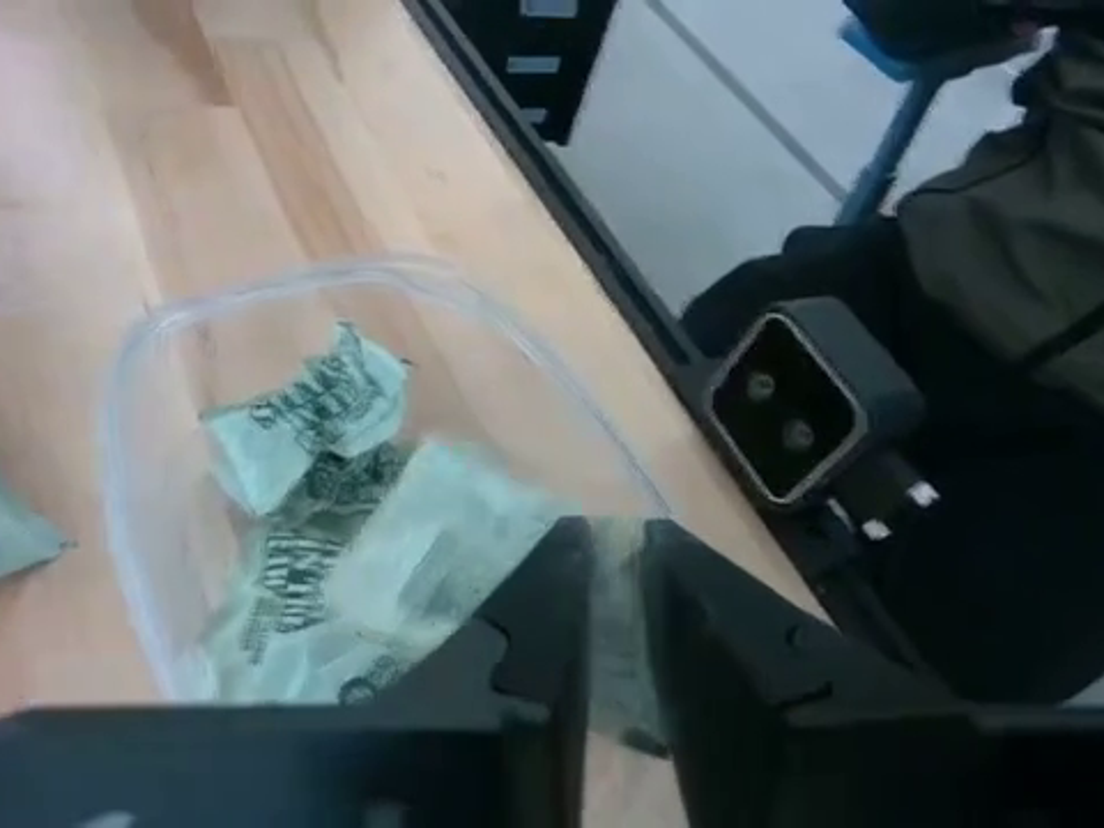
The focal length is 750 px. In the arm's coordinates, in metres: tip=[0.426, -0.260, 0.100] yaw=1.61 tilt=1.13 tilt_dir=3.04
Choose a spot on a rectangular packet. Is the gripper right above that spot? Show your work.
Rectangular packet: pixel (339, 410)
Spot straight below the gripper: (495, 744)
Gap right in the picture ≈ -0.048 m
Gap up in the picture ≈ 0.056 m
Picture right, in the arm's axes = (cos(yaw), sin(yaw)) = (cos(1.61), sin(1.61)) = (-0.039, 0.999)
Picture up, in the arm's axes = (-sin(yaw), cos(yaw)) = (-0.999, -0.039)
Move = gap right × picture right + gap up × picture up = -0.048 × (-0.039, 0.999) + 0.056 × (-0.999, -0.039) = (-0.054, -0.050) m
New position = tip + move = (0.426, -0.260) + (-0.054, -0.050) = (0.372, -0.310) m
Distance to move = √((-0.054)² + (-0.050)²) = 0.074 m
Lined up (within 0.02 m)? 0.074 ≥ 0.02, so no
